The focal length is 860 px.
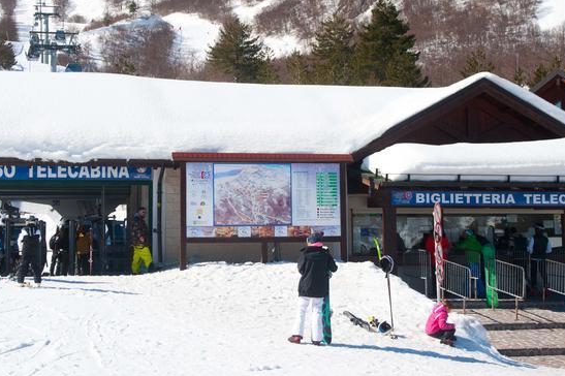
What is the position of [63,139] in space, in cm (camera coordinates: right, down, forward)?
(-475, -104, 1848)

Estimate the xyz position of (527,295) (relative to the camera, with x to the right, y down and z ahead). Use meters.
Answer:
(5.20, 2.29, 18.42)

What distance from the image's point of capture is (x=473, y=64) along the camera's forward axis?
60258mm

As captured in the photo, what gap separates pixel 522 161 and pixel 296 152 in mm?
4793

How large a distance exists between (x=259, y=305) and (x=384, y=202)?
15.1 ft

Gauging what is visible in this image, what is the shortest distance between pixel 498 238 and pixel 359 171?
3.90 metres

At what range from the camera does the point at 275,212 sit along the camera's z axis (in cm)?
1787

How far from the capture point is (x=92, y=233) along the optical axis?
19.5 metres

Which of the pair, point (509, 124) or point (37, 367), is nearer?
point (37, 367)

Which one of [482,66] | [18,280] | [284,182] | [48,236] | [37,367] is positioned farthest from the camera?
[482,66]

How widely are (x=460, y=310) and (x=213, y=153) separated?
5.88 meters

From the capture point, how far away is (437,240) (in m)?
13.9

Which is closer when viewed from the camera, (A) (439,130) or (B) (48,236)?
(A) (439,130)

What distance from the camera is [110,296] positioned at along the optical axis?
14.1m

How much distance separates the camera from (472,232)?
17852 mm

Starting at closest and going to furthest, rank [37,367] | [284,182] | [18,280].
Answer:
1. [37,367]
2. [18,280]
3. [284,182]

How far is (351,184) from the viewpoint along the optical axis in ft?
64.9

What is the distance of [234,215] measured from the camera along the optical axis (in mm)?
17634

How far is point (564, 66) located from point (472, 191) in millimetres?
58288

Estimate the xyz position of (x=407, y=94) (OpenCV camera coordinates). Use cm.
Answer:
(358, -268, 2451)

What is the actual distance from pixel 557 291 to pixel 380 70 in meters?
36.1

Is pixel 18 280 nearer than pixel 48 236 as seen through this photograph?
Yes

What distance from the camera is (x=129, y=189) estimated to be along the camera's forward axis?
21.9 m
